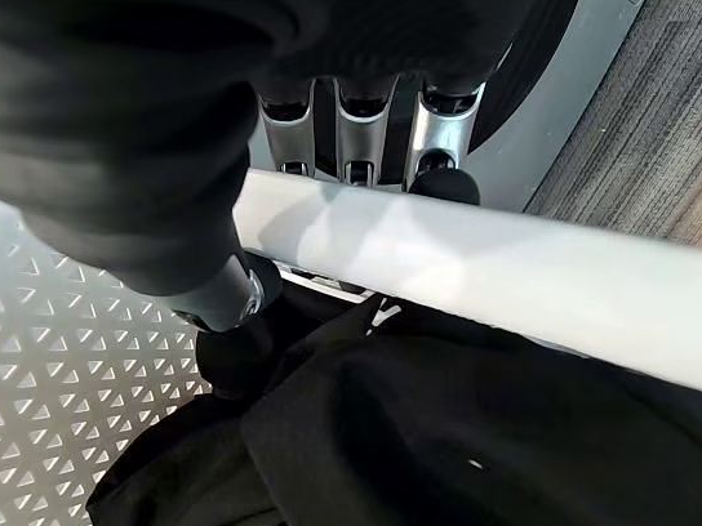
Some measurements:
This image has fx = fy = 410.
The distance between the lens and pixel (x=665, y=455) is 3.7 in.
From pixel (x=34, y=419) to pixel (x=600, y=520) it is 6.7 in.
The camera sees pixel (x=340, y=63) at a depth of 3.0 in.
